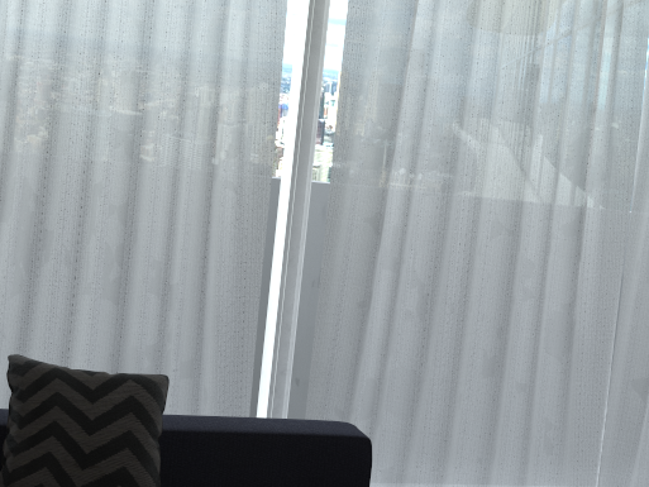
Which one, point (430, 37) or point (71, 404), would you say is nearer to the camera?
point (71, 404)

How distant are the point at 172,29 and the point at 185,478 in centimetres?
140

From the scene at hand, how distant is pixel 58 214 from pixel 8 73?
0.45m

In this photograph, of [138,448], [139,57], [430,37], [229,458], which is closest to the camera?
[138,448]

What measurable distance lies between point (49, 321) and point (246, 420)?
2.56ft

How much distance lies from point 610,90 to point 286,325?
1.37 m

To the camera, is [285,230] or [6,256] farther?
[285,230]

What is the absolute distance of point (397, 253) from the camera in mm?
3683

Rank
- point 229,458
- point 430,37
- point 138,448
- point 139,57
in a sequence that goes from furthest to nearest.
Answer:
point 430,37 → point 139,57 → point 229,458 → point 138,448

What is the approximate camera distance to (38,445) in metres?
2.65

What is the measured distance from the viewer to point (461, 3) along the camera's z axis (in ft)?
12.0

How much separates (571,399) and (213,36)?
1.76 meters

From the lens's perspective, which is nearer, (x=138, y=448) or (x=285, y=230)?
(x=138, y=448)

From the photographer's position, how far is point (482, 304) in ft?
12.6

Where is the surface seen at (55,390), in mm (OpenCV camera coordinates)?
(-664, 361, 2740)

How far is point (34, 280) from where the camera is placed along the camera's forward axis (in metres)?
3.36

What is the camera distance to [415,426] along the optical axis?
376 centimetres

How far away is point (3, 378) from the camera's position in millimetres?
3398

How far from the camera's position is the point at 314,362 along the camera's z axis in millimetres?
3641

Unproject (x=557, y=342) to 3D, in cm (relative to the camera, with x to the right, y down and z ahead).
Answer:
(81, 34, 391)

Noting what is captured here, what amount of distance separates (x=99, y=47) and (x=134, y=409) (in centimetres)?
119

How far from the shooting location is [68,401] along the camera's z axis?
273 cm

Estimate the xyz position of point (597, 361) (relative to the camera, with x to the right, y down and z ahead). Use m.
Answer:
(0.96, 0.41, 3.97)
